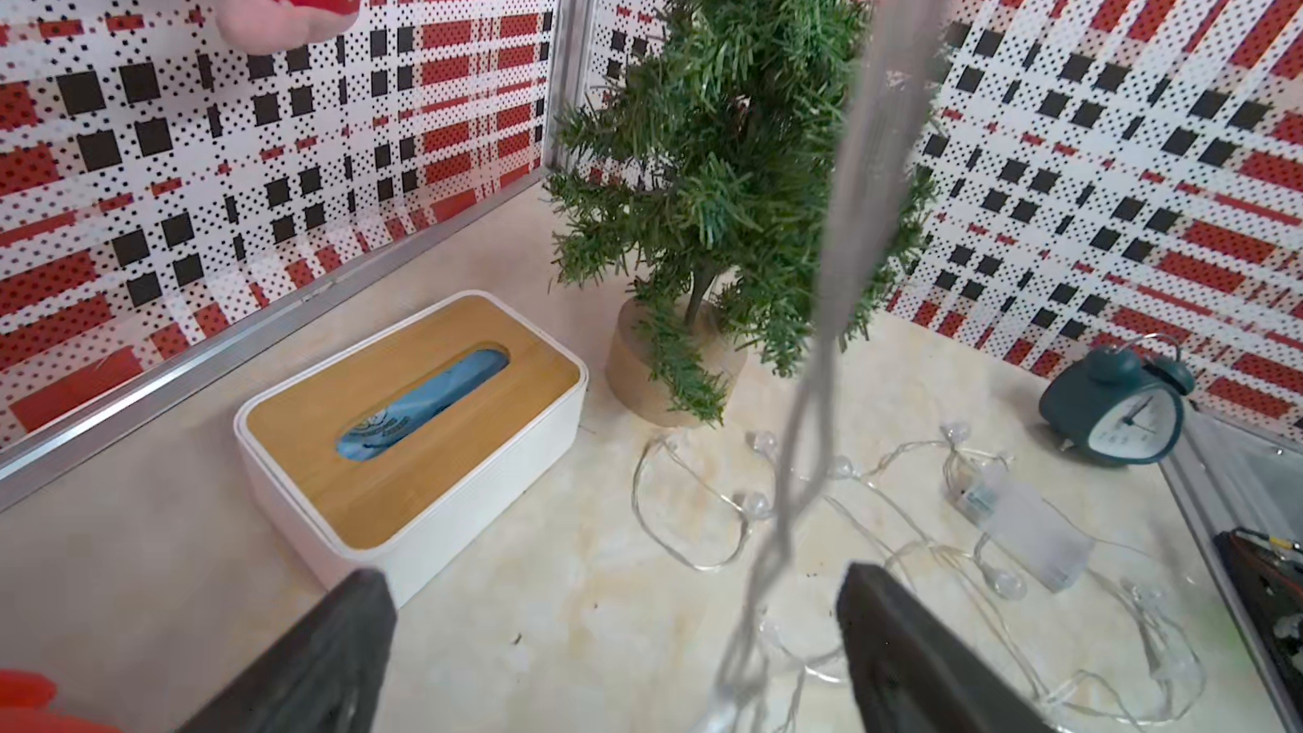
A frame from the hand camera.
The maximum extent of the wooden lid is roughly 0.165m.
Out of the tree and the small battery pack, the one further from the camera is the small battery pack.
Looking through the camera, the alarm clock is about 0.455m away.
